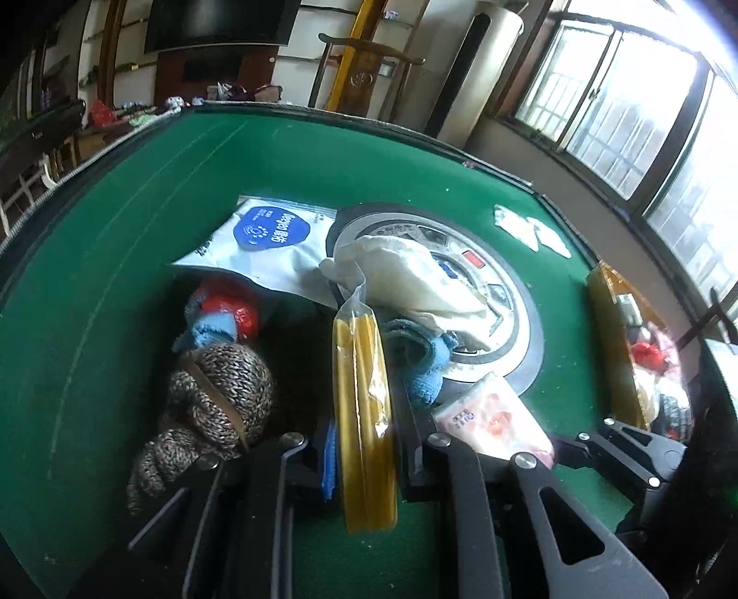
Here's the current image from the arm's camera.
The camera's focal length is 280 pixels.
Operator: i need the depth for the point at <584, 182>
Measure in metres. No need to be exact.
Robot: 0.98 metres.
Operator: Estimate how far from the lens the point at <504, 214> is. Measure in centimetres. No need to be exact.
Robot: 40 centimetres.
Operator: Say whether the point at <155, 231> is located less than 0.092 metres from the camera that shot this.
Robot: No.
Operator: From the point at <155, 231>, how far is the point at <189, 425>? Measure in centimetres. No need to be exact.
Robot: 19 centimetres.
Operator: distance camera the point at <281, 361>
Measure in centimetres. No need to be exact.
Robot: 15 centimetres.
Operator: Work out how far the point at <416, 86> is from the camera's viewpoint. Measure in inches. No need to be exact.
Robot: 66 inches.
